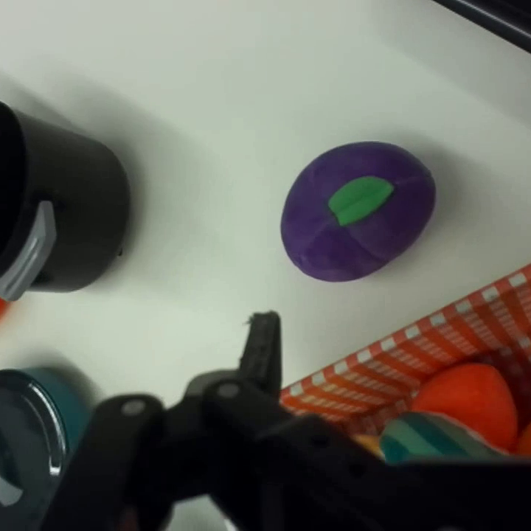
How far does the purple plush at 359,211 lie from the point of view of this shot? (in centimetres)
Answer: 25.2 cm
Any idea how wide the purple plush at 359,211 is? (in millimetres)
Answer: 79 mm
